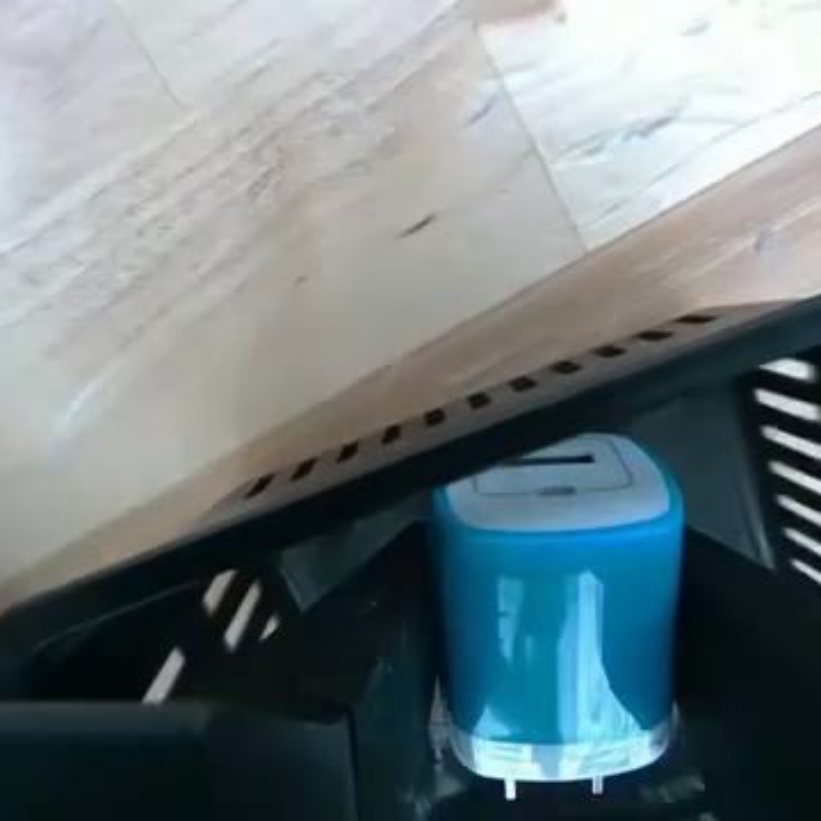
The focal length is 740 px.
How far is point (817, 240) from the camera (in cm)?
12.3
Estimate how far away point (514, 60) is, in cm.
10.7
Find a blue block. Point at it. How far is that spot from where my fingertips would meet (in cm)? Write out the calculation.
Where the fingertips would meet: pixel (542, 547), depth ≈ 11.0 cm
Blue block: pixel (553, 587), depth ≈ 7.8 cm
Forward = object depth - fingertip depth = 7.8 - 11.0 = -3.2 cm
Right of the fingertips ≈ -0.2 cm
Down from the fingertips ≈ -0.1 cm
Total distance = √(forward² + right² + down²) = √((-3.2)² + (-0.2)² + (-0.1)²) = 3.2 cm
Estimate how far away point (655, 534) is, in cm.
7.8
